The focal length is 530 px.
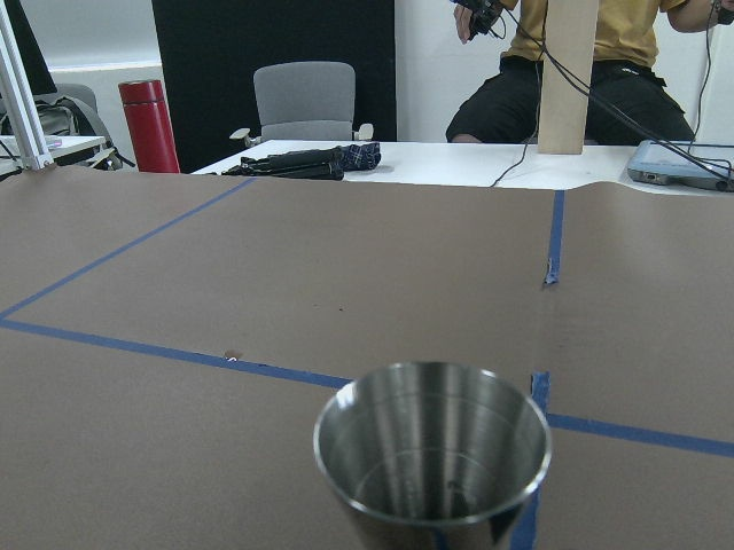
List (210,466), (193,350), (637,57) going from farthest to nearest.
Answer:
(637,57) → (193,350) → (210,466)

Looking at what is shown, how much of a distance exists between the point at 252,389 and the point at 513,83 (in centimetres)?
133.7

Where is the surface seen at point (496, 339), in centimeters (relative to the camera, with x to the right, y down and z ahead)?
(8.4, 4.1, 35.0)

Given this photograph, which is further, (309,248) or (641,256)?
(309,248)

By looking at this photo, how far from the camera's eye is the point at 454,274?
44.1 cm

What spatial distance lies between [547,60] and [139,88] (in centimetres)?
79.2

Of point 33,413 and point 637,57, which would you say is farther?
point 637,57

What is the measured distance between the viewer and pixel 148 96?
82.1 centimetres

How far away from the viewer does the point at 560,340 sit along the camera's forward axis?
13.62 inches

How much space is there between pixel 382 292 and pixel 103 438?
0.710ft

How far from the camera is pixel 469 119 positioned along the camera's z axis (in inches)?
53.55

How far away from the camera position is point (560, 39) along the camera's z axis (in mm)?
1075

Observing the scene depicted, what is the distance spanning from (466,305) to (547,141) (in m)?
0.892

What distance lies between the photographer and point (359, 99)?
7.855 feet

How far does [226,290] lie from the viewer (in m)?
0.441

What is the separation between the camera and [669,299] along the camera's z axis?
1.257ft

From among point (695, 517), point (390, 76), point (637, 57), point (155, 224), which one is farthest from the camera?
point (390, 76)

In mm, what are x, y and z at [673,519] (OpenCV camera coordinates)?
(128, 101, 222)

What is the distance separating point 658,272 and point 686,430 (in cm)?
18.8

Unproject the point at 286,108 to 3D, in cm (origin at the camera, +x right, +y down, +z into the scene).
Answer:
(-36.1, -75.2, 236.2)

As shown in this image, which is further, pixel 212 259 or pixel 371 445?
pixel 212 259

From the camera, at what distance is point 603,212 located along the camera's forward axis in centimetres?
54.2

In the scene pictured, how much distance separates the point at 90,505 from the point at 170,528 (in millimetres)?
45
